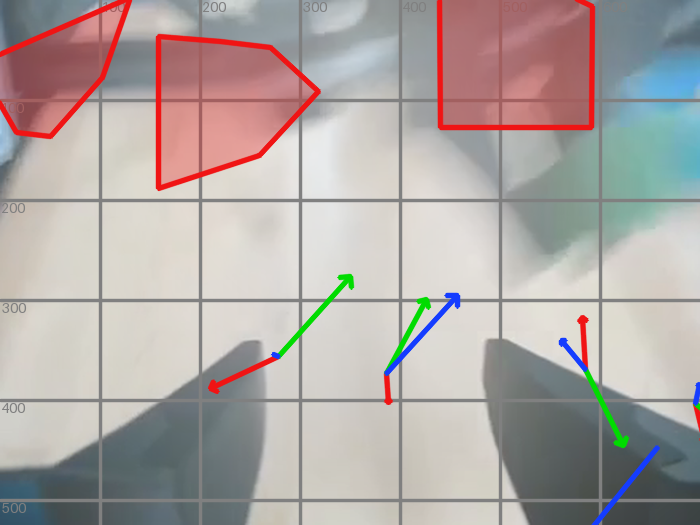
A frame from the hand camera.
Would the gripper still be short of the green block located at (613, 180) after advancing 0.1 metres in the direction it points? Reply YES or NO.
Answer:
NO
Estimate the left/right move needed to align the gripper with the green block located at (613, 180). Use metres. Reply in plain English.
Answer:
Maybe 0.068 metres to the right.
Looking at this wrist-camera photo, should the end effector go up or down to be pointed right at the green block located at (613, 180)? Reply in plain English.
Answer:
That's a move up.
